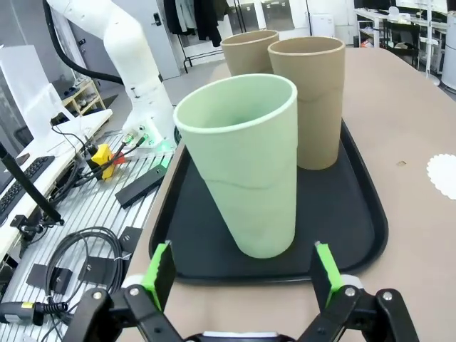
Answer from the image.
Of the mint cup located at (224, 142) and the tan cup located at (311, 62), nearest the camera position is the mint cup.
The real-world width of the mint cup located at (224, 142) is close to 72 mm.
